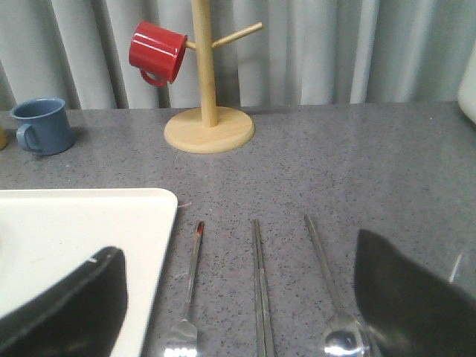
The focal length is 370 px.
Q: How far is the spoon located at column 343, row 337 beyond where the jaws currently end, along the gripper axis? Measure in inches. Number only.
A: 5.4
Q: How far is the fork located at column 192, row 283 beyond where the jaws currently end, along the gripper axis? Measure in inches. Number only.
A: 7.5
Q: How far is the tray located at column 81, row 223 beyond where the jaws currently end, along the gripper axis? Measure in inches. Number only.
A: 10.9
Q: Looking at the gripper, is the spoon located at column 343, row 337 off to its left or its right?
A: right
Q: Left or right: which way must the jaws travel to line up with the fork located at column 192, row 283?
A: left
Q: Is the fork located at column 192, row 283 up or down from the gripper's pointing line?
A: down
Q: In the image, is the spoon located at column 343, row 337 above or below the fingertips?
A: below
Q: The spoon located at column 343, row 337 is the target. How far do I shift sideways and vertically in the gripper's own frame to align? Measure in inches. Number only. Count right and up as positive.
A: [3.3, -6.4]
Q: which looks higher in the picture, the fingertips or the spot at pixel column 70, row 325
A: the fingertips
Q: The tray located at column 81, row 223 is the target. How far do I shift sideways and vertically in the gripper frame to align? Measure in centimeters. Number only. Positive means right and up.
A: [-18.3, -13.6]
